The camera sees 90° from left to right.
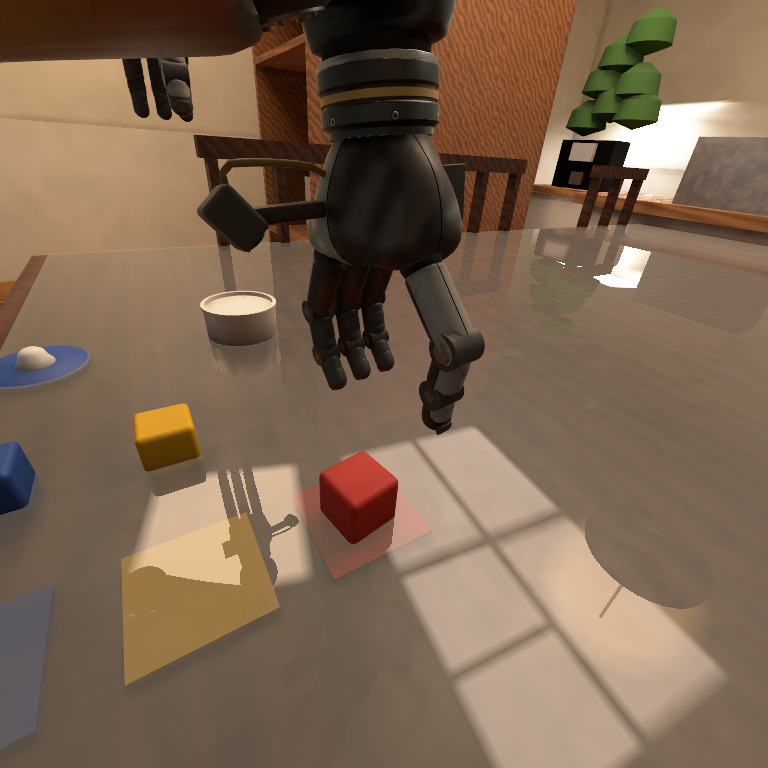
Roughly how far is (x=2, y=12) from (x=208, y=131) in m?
3.45

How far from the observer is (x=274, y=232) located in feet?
8.89

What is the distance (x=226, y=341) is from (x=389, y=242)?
0.45 metres

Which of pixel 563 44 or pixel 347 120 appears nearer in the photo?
pixel 347 120

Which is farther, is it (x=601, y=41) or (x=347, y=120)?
(x=601, y=41)

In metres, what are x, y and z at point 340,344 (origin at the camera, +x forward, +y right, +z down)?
(0.301, -0.034, -0.031)

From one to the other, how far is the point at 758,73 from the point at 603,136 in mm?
1315

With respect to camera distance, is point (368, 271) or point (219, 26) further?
point (368, 271)

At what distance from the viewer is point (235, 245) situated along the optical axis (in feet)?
0.59

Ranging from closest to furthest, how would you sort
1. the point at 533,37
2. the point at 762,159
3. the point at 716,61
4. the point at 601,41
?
the point at 762,159
the point at 533,37
the point at 716,61
the point at 601,41

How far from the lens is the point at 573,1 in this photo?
224.0 cm

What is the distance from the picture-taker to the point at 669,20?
7.484 ft

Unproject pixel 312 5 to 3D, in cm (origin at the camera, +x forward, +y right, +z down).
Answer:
(12.2, -2.3, -12.2)

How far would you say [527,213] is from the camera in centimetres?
313.4

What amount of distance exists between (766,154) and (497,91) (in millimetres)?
1377

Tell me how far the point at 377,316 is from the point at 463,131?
2499 mm

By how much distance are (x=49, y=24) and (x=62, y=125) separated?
3.37m

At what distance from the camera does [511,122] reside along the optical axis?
95.02 inches

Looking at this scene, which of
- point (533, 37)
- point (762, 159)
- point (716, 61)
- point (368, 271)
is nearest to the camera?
point (368, 271)

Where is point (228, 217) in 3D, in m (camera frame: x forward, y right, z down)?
(0.168, -0.069, -0.074)

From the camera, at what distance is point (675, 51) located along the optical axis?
3633 mm

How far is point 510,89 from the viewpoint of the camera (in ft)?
7.55

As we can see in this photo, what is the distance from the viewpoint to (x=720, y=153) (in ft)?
5.96
